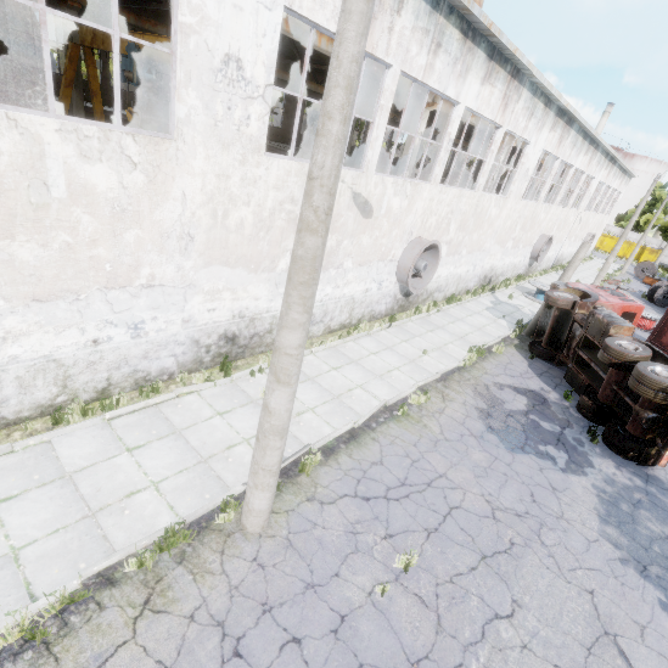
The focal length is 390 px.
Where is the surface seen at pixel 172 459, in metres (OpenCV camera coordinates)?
(-3.15, 2.46, 7.61)

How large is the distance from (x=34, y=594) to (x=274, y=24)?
1007 centimetres

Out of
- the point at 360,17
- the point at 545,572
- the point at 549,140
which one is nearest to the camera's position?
the point at 360,17

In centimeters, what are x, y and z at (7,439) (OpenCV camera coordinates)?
(-594, 195, 721)

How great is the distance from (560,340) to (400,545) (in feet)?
41.2

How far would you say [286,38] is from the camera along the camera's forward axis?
22513mm

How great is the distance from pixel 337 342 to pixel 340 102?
32.0 ft

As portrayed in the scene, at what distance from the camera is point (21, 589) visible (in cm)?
517

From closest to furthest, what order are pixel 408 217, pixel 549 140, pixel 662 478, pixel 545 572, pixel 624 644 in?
pixel 624 644 → pixel 545 572 → pixel 662 478 → pixel 408 217 → pixel 549 140

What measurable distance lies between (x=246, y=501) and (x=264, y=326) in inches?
226

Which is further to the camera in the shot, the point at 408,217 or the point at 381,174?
the point at 408,217

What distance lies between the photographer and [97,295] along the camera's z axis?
297 inches

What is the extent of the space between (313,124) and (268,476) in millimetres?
42388

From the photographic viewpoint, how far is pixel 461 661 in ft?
18.1

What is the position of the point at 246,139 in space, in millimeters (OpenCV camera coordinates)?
(-1806, -4020, 8276)

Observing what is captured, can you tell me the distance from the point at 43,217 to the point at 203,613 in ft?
21.3

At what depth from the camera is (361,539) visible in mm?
6944

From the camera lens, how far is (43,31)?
559 cm

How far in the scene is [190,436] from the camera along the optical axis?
8243mm

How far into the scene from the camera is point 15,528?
588 centimetres

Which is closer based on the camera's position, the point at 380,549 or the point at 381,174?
the point at 380,549

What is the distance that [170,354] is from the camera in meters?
9.38

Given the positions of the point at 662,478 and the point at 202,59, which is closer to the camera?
the point at 202,59
